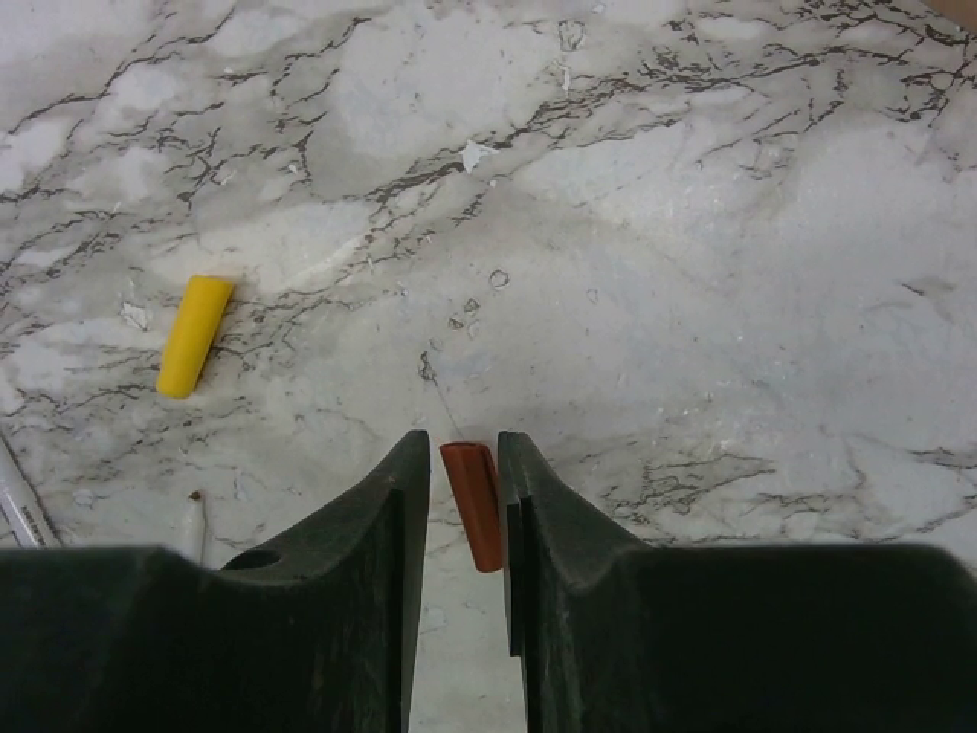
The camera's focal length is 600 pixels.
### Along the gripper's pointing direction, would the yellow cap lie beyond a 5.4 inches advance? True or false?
false

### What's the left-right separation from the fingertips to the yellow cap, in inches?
left by 3.1 inches

